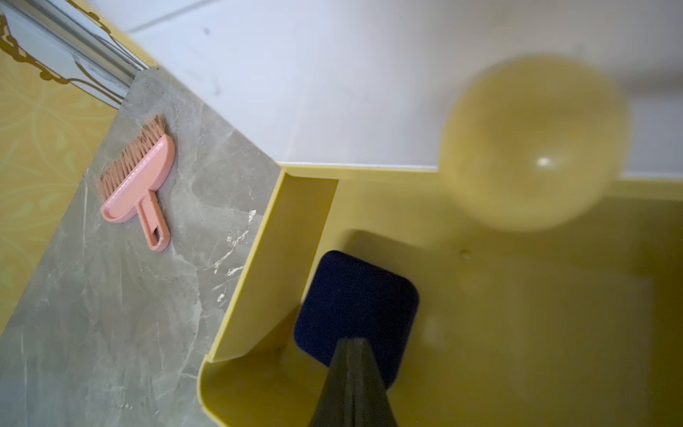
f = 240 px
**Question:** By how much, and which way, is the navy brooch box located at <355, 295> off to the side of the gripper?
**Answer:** Right by 3 mm

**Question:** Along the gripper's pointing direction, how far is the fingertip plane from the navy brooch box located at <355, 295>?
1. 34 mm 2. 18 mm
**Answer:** 1.

